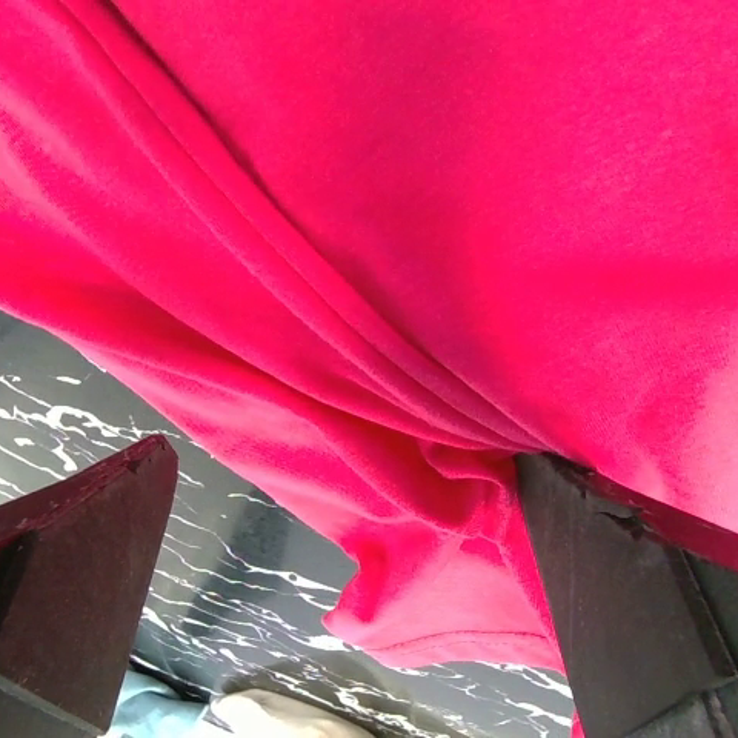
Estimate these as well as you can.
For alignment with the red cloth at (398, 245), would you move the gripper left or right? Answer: right
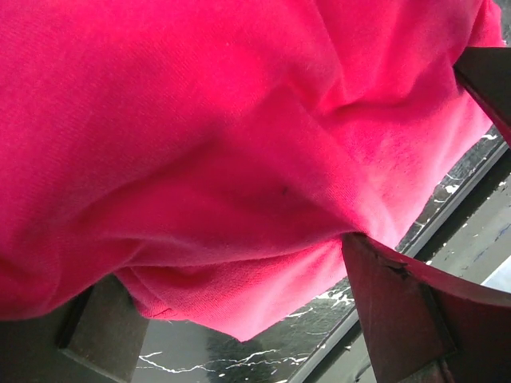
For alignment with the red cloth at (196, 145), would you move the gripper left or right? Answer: left
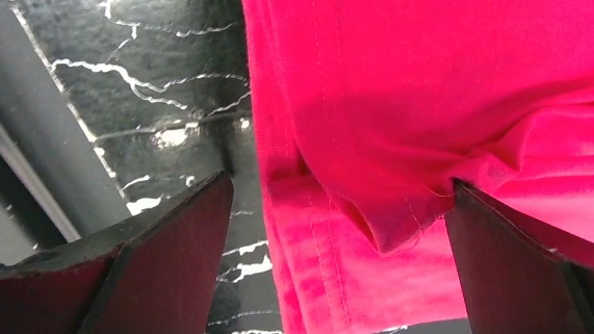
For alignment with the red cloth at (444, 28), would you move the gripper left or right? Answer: right
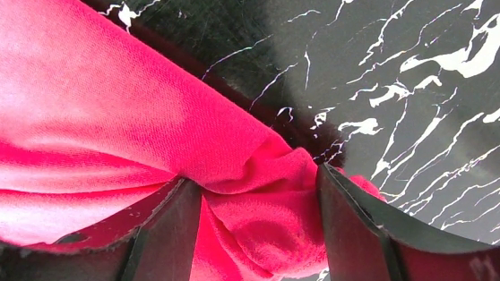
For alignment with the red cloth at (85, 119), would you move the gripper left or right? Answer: left
